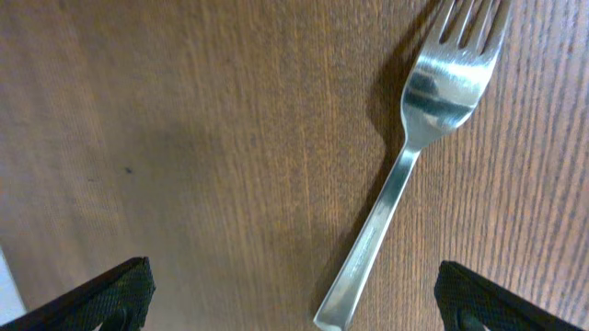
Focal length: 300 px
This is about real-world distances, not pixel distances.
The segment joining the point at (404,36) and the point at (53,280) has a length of 304mm.
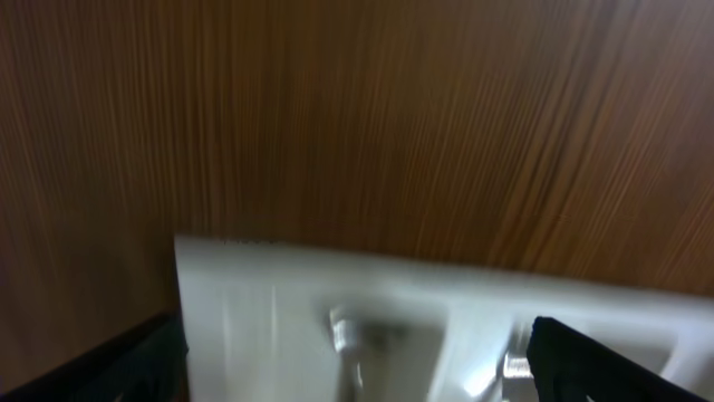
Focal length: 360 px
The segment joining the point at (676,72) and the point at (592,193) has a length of 62mm.
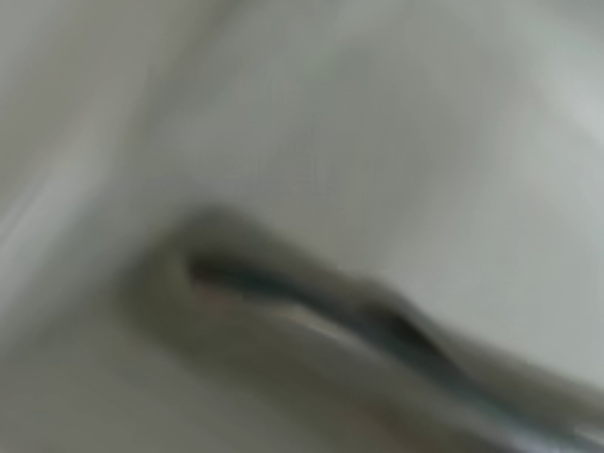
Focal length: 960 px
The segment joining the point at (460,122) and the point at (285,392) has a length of 58mm.
